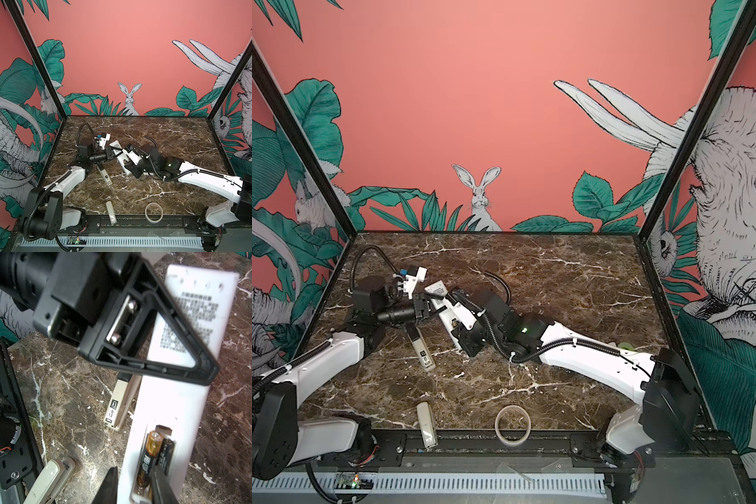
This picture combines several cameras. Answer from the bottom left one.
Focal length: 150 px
### how far is the remote control @ x=175, y=401 in front of gripper along the direction its pointing
Measure in cm. Reply in plain English.
3.0 cm ahead.

### Robot: what's my move to the small cream remote @ x=46, y=484 in my own frame, on all axes in cm? Reply in plain English.
Travel 14.1 cm left, 15.4 cm down and 9.4 cm forward.

### What is the Euclidean distance from the gripper fingertips to the black-and-white label @ x=114, y=404 in cm? Reply in plain English.
The gap is 19.2 cm.

### does the gripper need to shift right to line up with the remote control @ x=175, y=401
(Y/N)
Y

